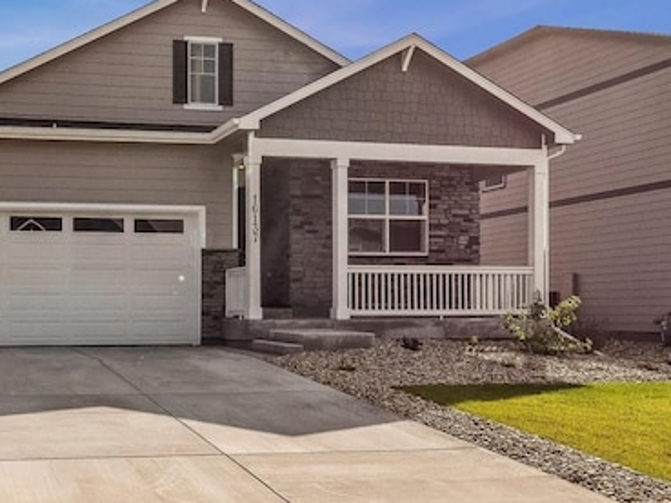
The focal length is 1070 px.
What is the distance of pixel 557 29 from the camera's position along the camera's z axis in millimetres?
26158

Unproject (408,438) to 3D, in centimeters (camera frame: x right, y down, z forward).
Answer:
(71, 183, 1045)

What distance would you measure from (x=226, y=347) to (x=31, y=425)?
861 cm

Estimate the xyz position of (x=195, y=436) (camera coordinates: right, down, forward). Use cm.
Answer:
(-133, 177, 1010)

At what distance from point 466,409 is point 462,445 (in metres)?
1.94

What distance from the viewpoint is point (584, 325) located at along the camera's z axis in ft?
79.9

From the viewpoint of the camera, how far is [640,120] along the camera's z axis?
23377mm

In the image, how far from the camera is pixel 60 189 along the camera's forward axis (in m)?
19.1

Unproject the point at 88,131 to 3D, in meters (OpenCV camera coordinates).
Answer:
(-4.39, -2.13, 18.86)

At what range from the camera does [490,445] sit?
10.2 metres

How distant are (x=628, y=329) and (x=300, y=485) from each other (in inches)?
649

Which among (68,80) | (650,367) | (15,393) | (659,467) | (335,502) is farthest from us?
(68,80)

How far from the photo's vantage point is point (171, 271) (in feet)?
64.3

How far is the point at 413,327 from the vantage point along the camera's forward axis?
18.8 m

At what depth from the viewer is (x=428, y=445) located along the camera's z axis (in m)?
10.1

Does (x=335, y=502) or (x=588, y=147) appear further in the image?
(x=588, y=147)

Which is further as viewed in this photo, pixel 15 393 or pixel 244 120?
pixel 244 120

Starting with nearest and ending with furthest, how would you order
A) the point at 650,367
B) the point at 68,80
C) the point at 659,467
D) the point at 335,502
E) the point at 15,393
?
the point at 335,502, the point at 659,467, the point at 15,393, the point at 650,367, the point at 68,80

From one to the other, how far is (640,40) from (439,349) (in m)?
9.77

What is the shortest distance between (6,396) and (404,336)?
821cm

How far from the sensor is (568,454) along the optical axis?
9.85 meters

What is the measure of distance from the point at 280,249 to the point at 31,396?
9.05m
